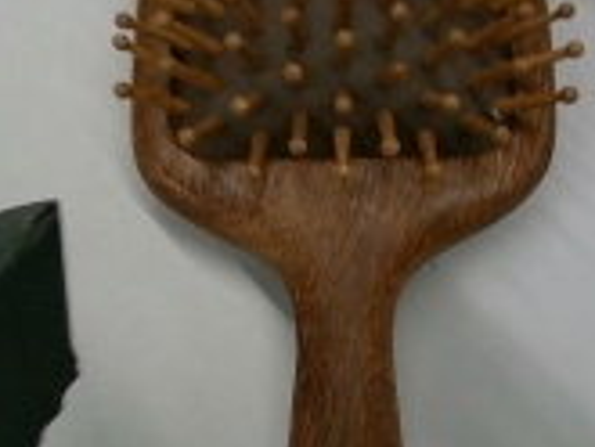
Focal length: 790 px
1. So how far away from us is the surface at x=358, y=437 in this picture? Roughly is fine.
13 centimeters
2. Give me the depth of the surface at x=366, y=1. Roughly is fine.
14 centimeters
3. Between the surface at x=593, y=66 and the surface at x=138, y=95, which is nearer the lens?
the surface at x=138, y=95
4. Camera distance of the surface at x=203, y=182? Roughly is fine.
15 centimeters
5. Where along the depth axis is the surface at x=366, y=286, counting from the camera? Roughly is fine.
14 centimeters
